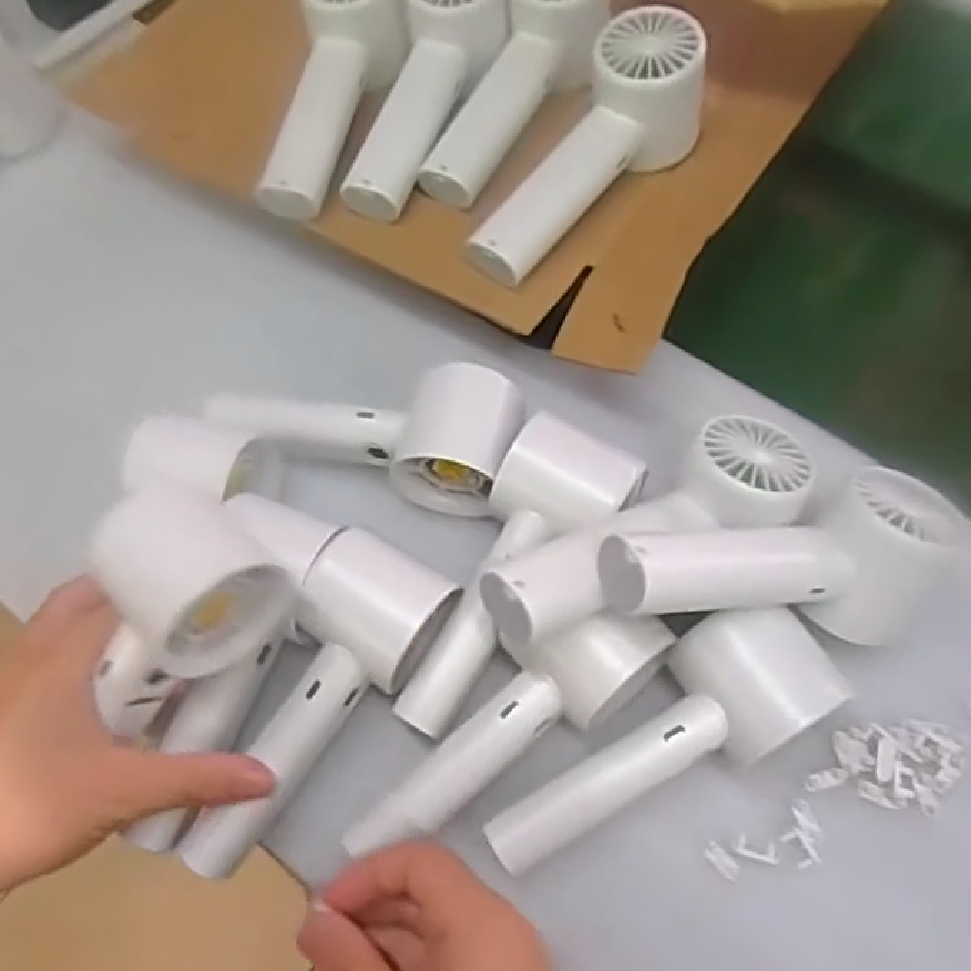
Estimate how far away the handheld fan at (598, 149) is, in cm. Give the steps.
Edge pixels: (685, 10), (509, 286)
Real size ~ 17.3 cm
Size in the image = sqrt((685 - 509)**2 + (286 - 10)**2) = 327 px
Focal length ~ 840 px
Depth = focal length * real size / size in the image = 840 * 17.3 / 327 = 44.4 cm
